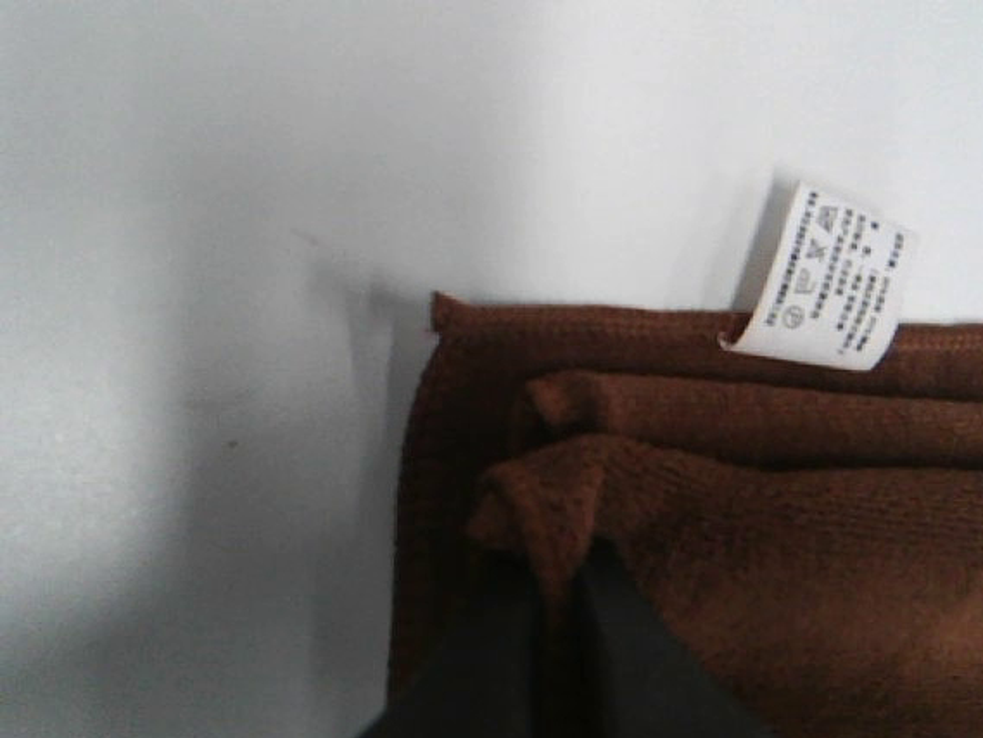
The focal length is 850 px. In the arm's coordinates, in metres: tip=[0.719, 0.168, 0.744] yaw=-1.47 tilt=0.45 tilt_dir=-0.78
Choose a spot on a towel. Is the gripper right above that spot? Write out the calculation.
Towel: at (831, 519)
Where the gripper would land: (518, 573)
Offset right in the image ≈ 0.042 m
Offset up in the image ≈ 0.010 m
Image right, in the arm's axes = (cos(yaw), sin(yaw)) = (cos(-1.47), sin(-1.47)) = (0.101, -0.995)
Image up, in the arm's axes = (-sin(yaw), cos(yaw)) = (0.995, 0.101)
Move = offset right × image right + offset up × image up = 0.042 × (0.101, -0.995) + 0.010 × (0.995, 0.101) = (0.014, -0.041) m
New position = tip + move = (0.719, 0.168) + (0.014, -0.041) = (0.733, 0.127) m
Distance to move = √(0.014² + (-0.041)²) = 0.043 m
Lined up (within 0.02 m)? 0.043 ≥ 0.02, so no
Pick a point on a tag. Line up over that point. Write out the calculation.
Tag: at (819, 279)
Where the gripper would land: (518, 573)
Offset right in the image ≈ 0.047 m
Offset up in the image ≈ 0.047 m
Image right, in the arm's axes = (cos(yaw), sin(yaw)) = (cos(-1.47), sin(-1.47)) = (0.101, -0.995)
Image up, in the arm's axes = (-sin(yaw), cos(yaw)) = (0.995, 0.101)
Move = offset right × image right + offset up × image up = 0.047 × (0.101, -0.995) + 0.047 × (0.995, 0.101) = (0.052, -0.042) m
New position = tip + move = (0.719, 0.168) + (0.052, -0.042) = (0.771, 0.126) m
Distance to move = √(0.052² + (-0.042)²) = 0.067 m
Lined up before the move (within 0.02 m)? 0.067 ≥ 0.02, so no
